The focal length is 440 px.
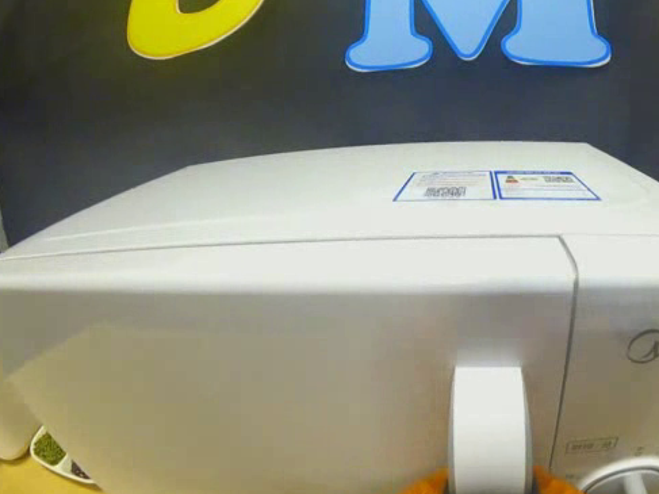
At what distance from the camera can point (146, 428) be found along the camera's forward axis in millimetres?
171

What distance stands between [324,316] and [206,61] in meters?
0.632

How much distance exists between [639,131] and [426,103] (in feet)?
0.905

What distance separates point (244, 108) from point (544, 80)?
40.6 centimetres

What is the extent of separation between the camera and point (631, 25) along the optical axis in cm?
40.5

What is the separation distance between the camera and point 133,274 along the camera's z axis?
13.8 centimetres

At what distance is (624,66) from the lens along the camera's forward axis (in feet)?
1.402

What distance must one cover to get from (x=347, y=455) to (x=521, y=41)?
54.7 cm

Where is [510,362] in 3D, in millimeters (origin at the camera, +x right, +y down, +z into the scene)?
(46, 34, 105)

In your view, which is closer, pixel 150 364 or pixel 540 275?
pixel 540 275

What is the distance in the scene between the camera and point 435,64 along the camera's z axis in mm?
511

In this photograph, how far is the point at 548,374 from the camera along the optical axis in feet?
0.338

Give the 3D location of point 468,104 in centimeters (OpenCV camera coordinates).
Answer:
(16.0, -20.9, 51.3)

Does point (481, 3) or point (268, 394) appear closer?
point (268, 394)

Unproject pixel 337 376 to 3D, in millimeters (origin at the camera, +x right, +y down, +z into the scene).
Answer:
(1, 42, 123)

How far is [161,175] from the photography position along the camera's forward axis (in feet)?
2.248

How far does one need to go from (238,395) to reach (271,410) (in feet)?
0.041

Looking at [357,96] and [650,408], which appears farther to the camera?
[357,96]

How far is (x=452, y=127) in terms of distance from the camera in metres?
0.529

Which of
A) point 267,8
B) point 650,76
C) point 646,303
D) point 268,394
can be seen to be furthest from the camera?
point 267,8

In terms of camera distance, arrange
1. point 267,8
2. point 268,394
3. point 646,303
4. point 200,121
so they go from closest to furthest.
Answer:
point 646,303, point 268,394, point 267,8, point 200,121

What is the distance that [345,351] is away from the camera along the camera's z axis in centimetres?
11.8

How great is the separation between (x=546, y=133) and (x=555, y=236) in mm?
459
